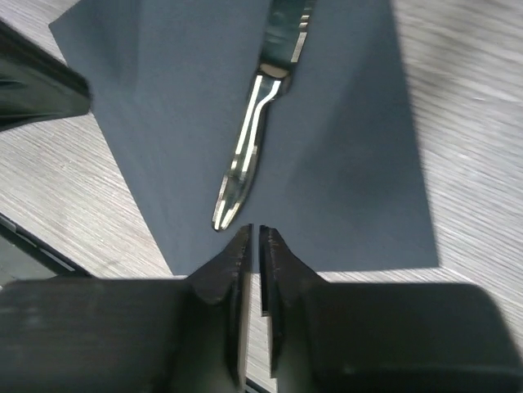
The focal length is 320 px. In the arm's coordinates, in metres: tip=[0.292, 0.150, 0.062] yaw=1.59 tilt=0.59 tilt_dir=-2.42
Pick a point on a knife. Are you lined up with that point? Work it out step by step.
Knife: at (289, 15)
Going straight down, the gripper lands at: (291, 194)
Gap right in the image ≈ -0.002 m
Gap up in the image ≈ 0.093 m
Image right, in the arm's axes = (cos(yaw), sin(yaw)) = (cos(1.59), sin(1.59)) = (-0.019, 1.000)
Image up, in the arm's axes = (-sin(yaw), cos(yaw)) = (-1.000, -0.019)
Move = gap right * image right + gap up * image up = -0.002 * (-0.019, 1.000) + 0.093 * (-1.000, -0.019) = (-0.093, -0.004) m
Target = tip + move = (0.292, 0.150) + (-0.093, -0.004) = (0.199, 0.146) m
Length of the move = sqrt((-0.093)^2 + (-0.004)^2) = 0.093 m
Lined up (within 0.02 m)? 0.093 >= 0.02, so no
